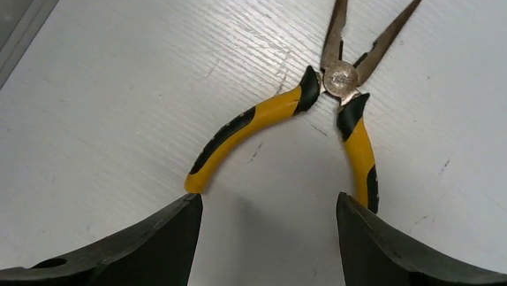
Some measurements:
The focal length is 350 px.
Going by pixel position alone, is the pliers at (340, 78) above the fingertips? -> yes
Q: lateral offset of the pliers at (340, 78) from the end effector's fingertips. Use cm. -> right 3.6 centimeters
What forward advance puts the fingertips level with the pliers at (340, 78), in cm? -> about 6.8 centimeters
